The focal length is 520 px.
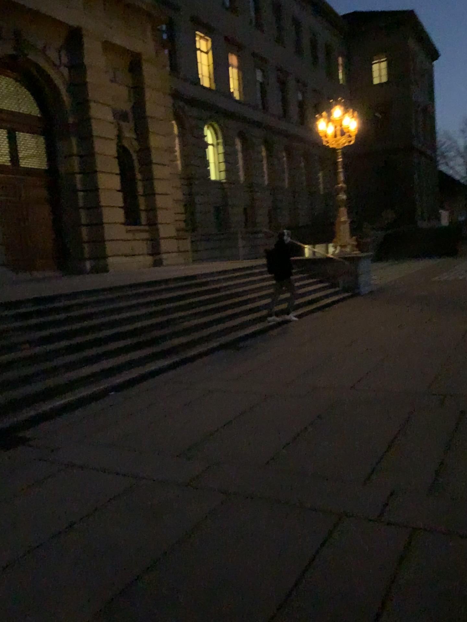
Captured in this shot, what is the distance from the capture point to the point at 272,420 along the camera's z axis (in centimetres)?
468

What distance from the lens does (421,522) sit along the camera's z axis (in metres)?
2.82

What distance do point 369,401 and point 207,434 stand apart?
1.62 m

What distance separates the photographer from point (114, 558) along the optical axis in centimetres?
273

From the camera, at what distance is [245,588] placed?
7.89 feet

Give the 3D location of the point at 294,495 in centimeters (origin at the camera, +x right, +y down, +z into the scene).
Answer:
(39, 120, 324)

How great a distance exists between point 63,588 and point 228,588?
815 mm

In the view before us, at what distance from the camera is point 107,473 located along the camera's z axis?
12.6 ft

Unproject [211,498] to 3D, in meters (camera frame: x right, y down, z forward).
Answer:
(-0.13, 1.24, 3.31)

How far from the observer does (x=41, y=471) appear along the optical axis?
399 cm

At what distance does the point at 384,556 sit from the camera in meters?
2.55

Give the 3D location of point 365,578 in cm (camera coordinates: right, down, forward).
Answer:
(61, 127, 240)

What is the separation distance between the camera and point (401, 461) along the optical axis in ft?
11.8

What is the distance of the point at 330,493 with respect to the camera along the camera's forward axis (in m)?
3.23
